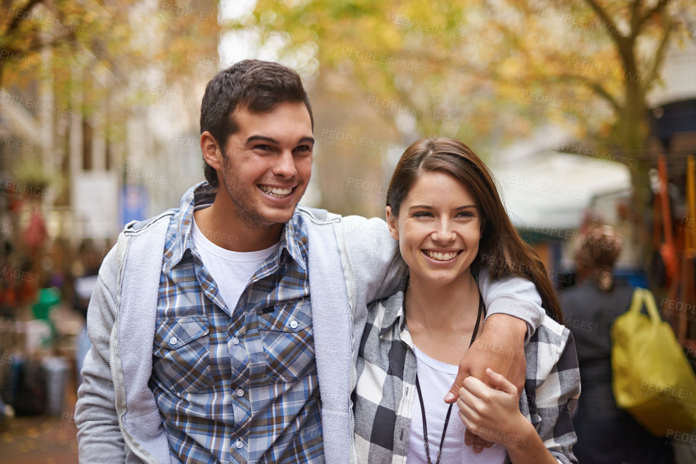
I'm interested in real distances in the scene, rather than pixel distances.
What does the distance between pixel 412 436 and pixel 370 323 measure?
20.5 inches

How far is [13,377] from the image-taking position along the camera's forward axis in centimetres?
661

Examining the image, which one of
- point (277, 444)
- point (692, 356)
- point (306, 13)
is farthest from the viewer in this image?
point (306, 13)

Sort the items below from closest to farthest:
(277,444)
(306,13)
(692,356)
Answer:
(277,444) → (692,356) → (306,13)

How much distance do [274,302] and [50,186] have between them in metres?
11.5

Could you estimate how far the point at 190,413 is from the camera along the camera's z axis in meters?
2.12

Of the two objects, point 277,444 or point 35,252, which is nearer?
point 277,444

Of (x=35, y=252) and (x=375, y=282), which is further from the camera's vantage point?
(x=35, y=252)

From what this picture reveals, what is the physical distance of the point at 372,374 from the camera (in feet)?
7.48

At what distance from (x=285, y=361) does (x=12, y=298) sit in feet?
21.0

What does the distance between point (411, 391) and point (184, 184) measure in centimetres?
1464

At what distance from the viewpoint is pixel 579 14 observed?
303 inches

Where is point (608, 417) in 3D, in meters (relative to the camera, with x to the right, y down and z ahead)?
(1.79, 1.27, 3.59)

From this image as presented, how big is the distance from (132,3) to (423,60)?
5.83 metres

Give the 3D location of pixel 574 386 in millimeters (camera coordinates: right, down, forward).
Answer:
(931, 637, 2146)

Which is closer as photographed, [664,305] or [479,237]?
[479,237]

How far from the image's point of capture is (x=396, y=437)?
6.98 feet

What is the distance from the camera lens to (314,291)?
225cm

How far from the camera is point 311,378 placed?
222 cm

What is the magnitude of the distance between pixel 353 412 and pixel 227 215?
102 centimetres

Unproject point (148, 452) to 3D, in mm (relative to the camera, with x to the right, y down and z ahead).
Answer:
(-809, 894, 2117)

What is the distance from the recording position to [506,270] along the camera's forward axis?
230 cm

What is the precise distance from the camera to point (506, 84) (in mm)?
9227
